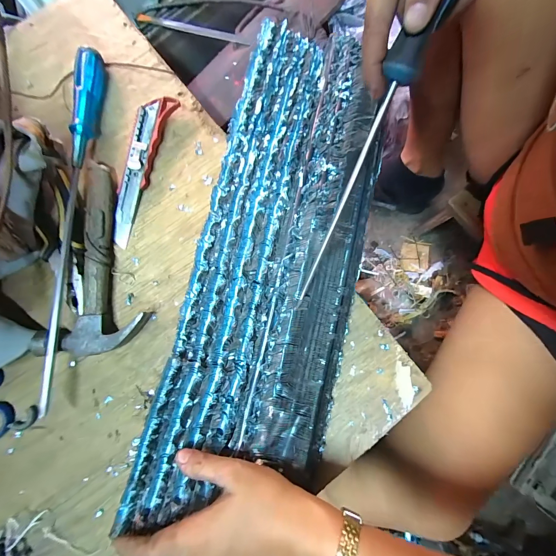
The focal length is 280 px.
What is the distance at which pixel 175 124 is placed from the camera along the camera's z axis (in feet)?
1.071

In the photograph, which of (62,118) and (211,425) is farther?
(62,118)

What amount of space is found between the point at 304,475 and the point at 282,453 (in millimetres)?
30

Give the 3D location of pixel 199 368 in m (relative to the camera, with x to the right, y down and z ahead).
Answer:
(-0.073, 0.084, 0.257)

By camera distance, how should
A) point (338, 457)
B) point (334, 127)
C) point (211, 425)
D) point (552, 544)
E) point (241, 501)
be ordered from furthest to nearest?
point (552, 544)
point (334, 127)
point (338, 457)
point (211, 425)
point (241, 501)

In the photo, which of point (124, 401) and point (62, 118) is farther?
point (62, 118)

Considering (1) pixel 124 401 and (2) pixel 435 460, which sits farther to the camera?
(2) pixel 435 460

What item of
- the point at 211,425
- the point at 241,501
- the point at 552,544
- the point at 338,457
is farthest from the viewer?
the point at 552,544

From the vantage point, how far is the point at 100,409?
0.931 ft

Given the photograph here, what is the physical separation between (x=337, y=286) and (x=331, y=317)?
0.107ft

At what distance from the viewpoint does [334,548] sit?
0.641ft

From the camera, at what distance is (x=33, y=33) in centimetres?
33.2

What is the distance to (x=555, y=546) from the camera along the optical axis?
0.569m

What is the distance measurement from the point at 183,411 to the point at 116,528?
0.102m

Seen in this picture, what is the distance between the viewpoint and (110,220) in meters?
0.295

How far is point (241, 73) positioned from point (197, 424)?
21.62 inches

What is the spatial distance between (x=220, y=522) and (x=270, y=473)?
0.049 meters

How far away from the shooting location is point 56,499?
27.2 cm

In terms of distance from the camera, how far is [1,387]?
28.2 centimetres

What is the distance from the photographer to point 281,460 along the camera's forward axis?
0.254 meters

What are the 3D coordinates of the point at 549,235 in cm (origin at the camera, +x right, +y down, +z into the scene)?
(26.9, -4.2, 27.3)

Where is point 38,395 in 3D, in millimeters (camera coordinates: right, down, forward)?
(-246, 120, 283)

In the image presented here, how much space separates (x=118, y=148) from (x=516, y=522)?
1.000 metres
